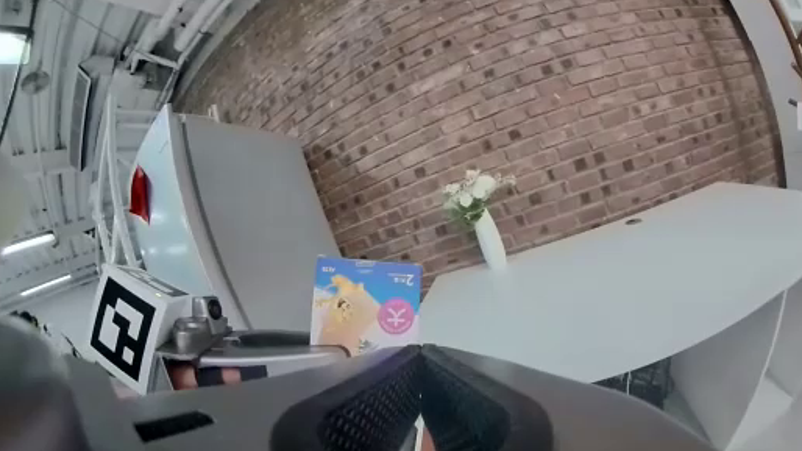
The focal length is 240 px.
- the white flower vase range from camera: 73.4 cm.
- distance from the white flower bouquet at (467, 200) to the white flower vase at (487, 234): 15.1 cm.
